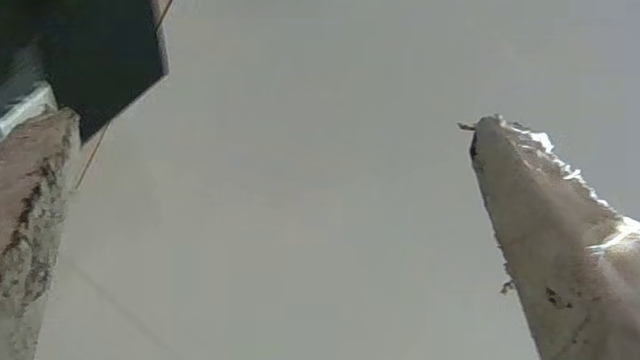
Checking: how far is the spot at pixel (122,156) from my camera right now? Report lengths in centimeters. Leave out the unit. 52.7
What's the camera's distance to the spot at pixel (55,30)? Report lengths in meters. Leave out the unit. 0.206
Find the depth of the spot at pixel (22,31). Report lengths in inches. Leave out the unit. 7.5
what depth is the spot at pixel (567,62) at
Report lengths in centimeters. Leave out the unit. 43.1
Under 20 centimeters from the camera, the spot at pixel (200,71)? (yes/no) No.
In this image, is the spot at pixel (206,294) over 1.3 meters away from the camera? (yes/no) No.
